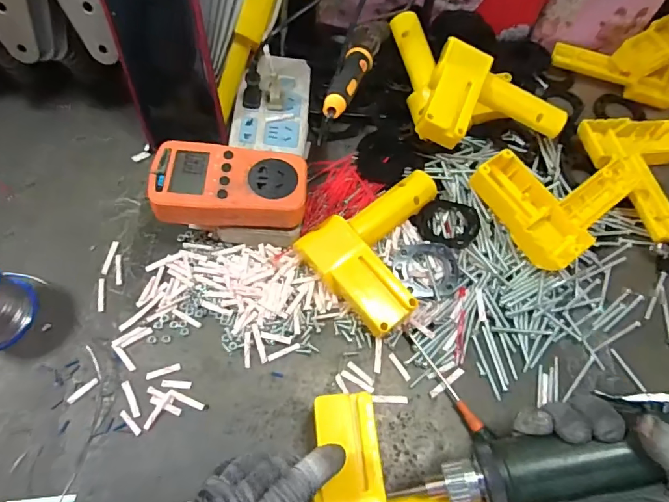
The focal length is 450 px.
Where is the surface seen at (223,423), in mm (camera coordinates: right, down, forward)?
(-89, 138, 358)

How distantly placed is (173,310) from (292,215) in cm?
13.6

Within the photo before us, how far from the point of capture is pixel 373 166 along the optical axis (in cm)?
47.2

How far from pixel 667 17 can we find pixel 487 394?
0.534 m

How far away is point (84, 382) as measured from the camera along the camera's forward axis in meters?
0.363

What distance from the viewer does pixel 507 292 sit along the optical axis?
0.423 metres

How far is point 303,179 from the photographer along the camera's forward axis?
38.7 centimetres

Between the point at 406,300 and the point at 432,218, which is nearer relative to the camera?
the point at 406,300

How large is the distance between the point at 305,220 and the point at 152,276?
15.2cm

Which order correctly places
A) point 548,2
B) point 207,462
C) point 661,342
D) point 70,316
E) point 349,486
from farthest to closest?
point 548,2, point 661,342, point 70,316, point 207,462, point 349,486

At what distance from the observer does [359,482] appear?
30.2cm

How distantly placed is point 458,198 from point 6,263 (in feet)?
1.430

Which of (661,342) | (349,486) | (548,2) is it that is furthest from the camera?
(548,2)

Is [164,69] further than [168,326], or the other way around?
[164,69]

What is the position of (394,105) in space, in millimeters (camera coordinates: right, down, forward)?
(65, -157, 490)

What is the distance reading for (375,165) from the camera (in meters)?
0.473

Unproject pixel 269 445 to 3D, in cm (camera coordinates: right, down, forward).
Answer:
(-5.2, 15.3, 35.5)

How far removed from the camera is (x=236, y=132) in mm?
448

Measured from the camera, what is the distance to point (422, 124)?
437 millimetres

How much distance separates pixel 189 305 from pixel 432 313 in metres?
0.215

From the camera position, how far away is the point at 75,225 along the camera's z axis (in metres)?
0.431

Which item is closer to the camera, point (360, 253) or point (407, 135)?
point (360, 253)

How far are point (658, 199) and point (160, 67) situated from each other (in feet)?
1.669
